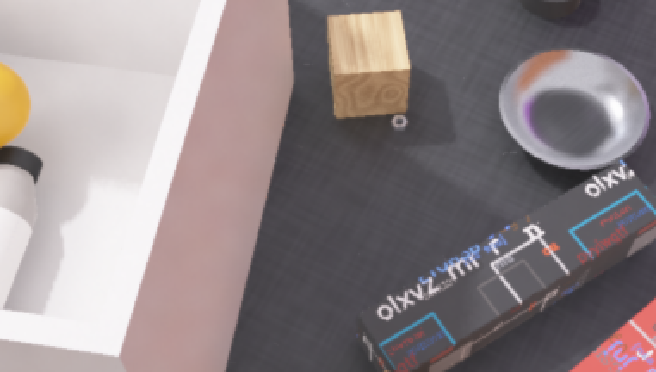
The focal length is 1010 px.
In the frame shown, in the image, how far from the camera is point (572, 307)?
0.636 metres

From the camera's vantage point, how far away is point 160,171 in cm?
43.5

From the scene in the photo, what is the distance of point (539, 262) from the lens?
609 millimetres

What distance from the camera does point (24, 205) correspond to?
0.639 metres

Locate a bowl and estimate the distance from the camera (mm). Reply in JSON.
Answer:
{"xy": [574, 107], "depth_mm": 711}

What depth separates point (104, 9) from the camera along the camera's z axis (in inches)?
26.79
